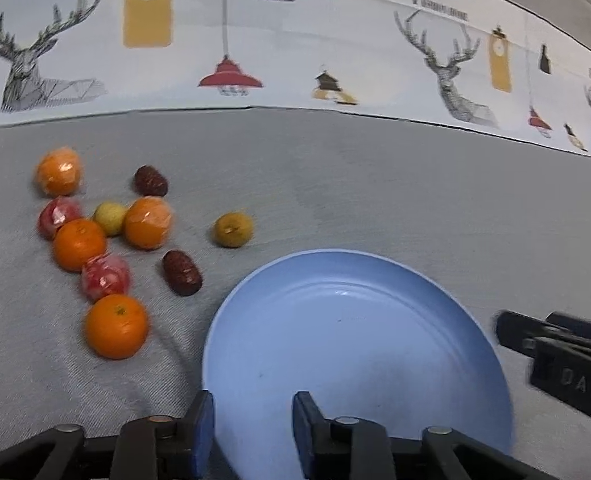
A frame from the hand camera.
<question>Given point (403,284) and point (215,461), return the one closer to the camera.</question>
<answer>Point (215,461)</answer>
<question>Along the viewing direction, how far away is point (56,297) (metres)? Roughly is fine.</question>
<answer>Around 0.24 meters</answer>
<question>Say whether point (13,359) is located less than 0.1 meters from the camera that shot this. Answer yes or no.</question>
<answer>No</answer>
